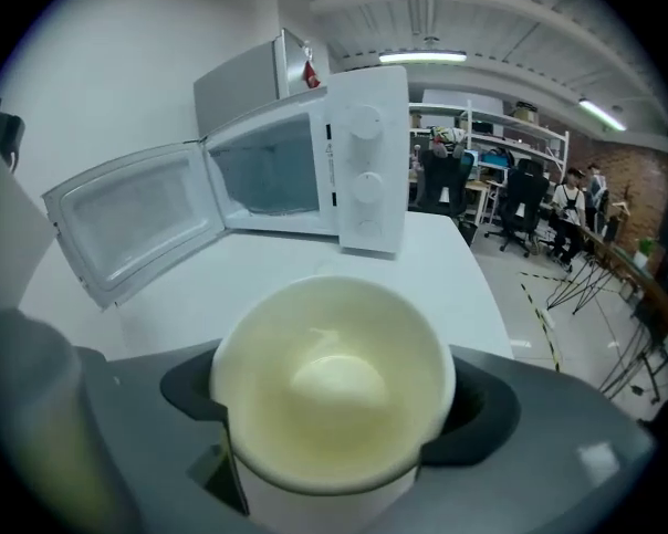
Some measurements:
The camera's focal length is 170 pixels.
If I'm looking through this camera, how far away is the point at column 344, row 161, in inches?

The depth is 7.7in.

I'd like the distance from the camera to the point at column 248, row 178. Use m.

The point at column 248, row 178 sits about 0.411m away.

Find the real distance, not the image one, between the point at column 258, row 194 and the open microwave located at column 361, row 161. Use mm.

About 385mm apart.

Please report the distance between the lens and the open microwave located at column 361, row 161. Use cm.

About 18.6cm.

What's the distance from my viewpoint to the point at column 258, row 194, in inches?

17.9in, roughly.

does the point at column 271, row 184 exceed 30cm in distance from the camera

Yes.

